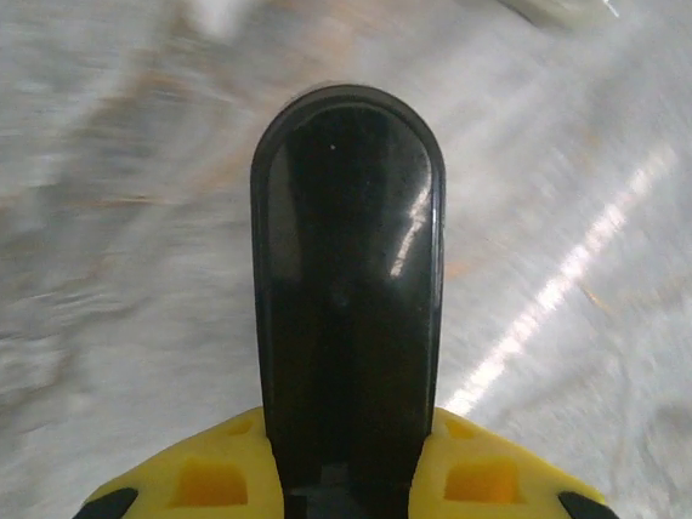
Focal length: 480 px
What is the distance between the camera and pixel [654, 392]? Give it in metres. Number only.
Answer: 0.170
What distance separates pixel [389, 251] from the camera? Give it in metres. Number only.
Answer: 0.067
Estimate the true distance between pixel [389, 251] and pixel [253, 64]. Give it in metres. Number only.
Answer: 0.110
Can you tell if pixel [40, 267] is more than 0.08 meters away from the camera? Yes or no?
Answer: yes
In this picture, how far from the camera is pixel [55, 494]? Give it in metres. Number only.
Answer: 0.163
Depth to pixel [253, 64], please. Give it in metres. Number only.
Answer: 0.151
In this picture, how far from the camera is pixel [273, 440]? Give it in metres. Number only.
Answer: 0.073
